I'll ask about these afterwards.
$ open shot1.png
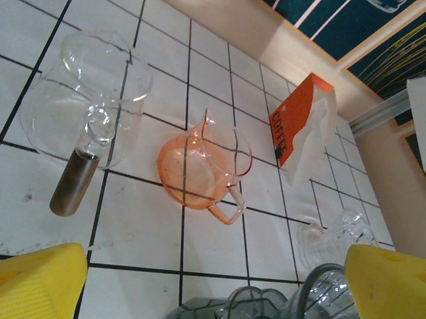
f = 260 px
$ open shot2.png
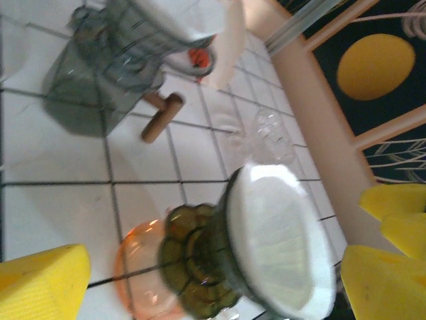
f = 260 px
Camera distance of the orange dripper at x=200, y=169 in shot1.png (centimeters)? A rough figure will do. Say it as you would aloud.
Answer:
Thirty-eight centimetres.
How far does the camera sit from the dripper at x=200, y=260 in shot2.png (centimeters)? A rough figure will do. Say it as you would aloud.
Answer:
Twenty-one centimetres.
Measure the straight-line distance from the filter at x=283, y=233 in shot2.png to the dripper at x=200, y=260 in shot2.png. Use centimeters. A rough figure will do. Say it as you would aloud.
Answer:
Seven centimetres.
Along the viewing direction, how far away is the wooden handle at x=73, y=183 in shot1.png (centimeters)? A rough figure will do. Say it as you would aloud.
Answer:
Twenty centimetres.
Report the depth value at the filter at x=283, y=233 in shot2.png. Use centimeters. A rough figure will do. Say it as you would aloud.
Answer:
Twenty centimetres.
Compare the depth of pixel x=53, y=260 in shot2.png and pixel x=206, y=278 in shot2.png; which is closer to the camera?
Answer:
Pixel x=53, y=260 in shot2.png.
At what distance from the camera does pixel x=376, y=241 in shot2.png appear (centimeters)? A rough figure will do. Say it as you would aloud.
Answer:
Sixty-eight centimetres.
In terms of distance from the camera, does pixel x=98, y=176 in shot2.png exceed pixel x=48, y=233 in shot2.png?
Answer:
Yes.
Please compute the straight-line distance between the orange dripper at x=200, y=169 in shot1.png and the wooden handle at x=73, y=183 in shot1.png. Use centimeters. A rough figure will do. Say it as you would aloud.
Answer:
Twenty centimetres.
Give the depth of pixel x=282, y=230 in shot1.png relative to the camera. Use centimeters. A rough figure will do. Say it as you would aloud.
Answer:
Forty-two centimetres.
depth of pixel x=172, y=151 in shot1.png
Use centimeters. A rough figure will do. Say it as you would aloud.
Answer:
Thirty-six centimetres.
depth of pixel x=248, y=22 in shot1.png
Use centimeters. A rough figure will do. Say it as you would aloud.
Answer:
Fifty-seven centimetres.
